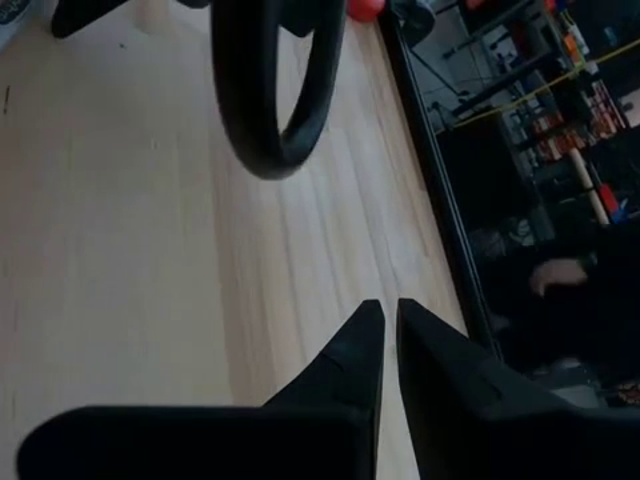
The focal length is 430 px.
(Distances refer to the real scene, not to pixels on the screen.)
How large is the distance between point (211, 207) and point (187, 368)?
0.270ft

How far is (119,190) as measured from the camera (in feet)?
0.627

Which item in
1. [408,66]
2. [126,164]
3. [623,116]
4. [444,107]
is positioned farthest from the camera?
[444,107]

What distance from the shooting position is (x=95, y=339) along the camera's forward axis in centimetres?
16.1

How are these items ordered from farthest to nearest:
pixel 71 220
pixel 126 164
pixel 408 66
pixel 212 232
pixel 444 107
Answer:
pixel 444 107
pixel 408 66
pixel 212 232
pixel 126 164
pixel 71 220

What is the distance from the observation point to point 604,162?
8.072 ft

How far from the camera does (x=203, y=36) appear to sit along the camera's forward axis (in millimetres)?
273

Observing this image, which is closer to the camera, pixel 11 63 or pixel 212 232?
pixel 11 63

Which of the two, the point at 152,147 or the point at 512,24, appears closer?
the point at 152,147

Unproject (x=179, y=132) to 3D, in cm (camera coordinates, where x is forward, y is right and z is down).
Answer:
(22.9, -7.2, -5.5)

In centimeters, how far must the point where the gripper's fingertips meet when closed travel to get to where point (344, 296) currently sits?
17.5

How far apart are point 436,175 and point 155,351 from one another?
0.358m

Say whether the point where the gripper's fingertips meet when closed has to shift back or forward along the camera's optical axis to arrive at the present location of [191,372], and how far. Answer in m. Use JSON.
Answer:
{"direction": "forward", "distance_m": 0.075}

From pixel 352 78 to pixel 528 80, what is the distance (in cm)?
267.4

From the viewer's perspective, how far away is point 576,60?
2.401m

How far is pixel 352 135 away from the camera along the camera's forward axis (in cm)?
37.6

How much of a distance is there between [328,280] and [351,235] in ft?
0.175

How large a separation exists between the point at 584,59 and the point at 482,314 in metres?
2.632

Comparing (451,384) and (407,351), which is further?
(407,351)

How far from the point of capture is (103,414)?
36mm

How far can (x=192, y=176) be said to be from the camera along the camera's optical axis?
0.738ft

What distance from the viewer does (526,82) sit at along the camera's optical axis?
2.635 meters

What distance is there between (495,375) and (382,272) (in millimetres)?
265

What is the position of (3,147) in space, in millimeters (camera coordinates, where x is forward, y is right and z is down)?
(163, -114, -33)

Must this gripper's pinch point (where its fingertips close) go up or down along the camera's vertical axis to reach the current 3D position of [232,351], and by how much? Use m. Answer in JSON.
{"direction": "down", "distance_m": 0.032}

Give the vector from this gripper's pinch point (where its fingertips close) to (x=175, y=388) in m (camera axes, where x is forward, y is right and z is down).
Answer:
(0.068, -0.075, 0.040)

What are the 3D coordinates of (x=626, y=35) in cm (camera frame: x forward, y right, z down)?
(225.2, 167.1, -111.9)
